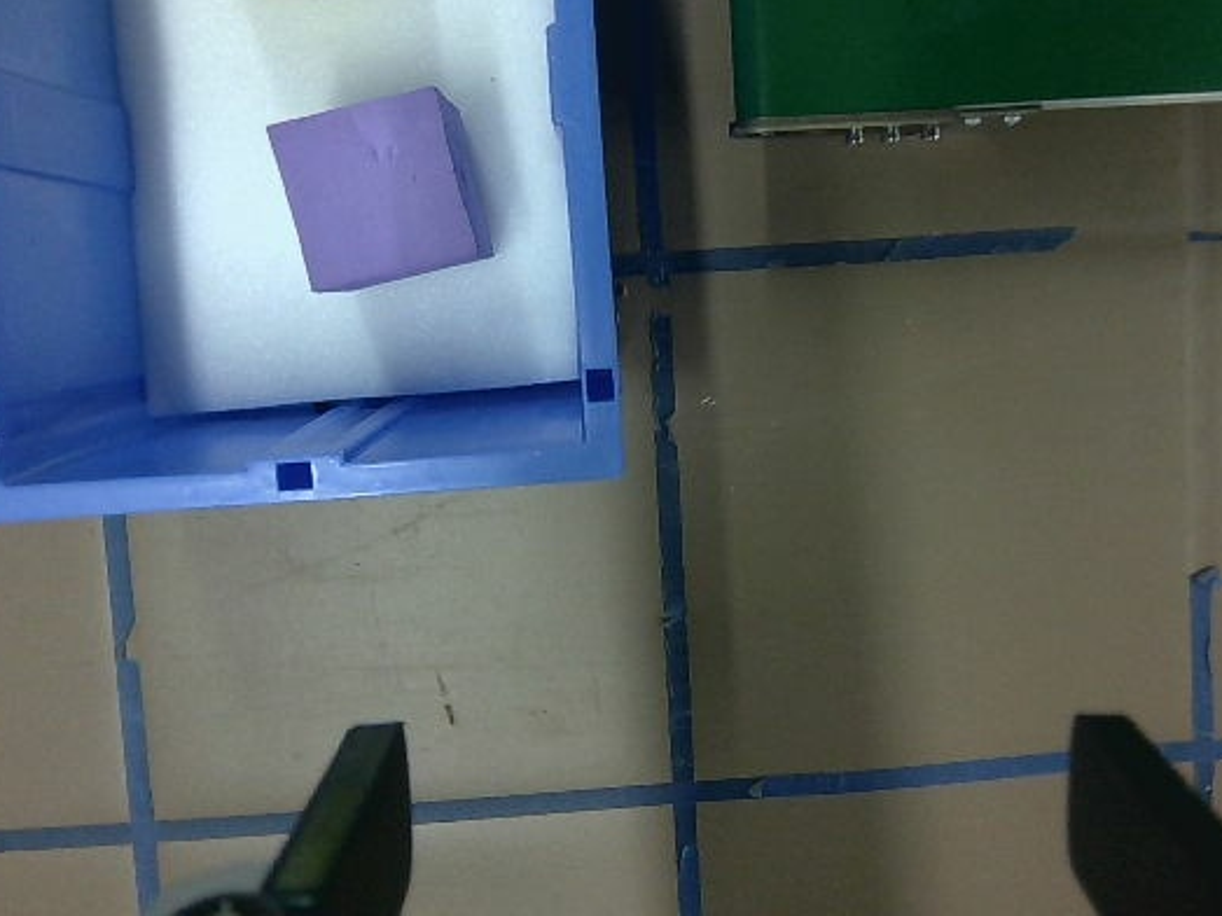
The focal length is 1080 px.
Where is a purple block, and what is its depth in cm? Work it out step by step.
Pixel: (377, 178)
Edges: (359, 103), (402, 278)
Span in the image = sqrt((402 - 359)**2 + (278 - 103)**2) = 180 px
Actual span ~ 6.1 cm
Depth = focal length * actual span / span in the image = 1080 * 6.1 / 180 = 36.6 cm
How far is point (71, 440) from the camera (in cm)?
37.4
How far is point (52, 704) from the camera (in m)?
0.473
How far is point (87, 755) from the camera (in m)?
0.475
